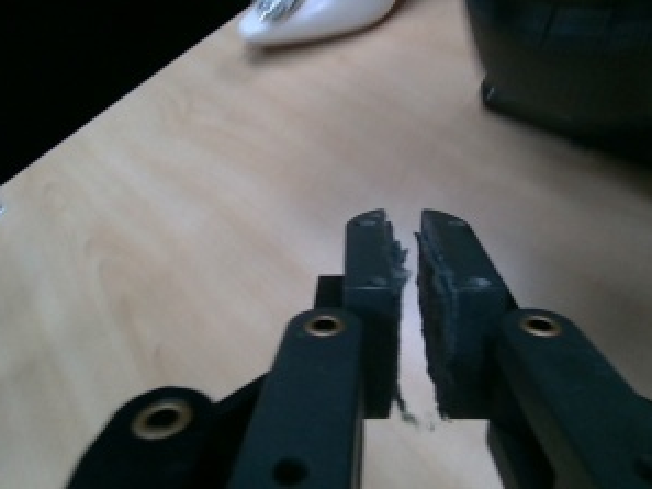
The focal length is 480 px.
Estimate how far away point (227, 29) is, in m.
0.46
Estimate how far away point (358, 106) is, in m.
0.33
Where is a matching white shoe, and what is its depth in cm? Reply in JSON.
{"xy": [323, 1], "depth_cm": 36.1}
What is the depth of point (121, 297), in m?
0.28
